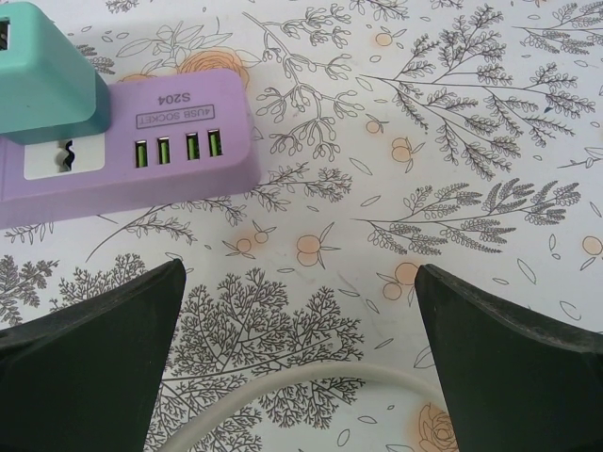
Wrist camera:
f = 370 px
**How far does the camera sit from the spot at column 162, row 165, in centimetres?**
15.4cm.

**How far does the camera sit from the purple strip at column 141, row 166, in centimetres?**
15.4cm.

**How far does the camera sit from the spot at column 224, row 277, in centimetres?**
17.1cm.

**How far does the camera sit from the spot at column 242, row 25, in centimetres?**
20.7cm.

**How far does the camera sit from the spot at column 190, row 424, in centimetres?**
15.5cm.

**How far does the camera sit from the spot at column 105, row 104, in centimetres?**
15.2cm.

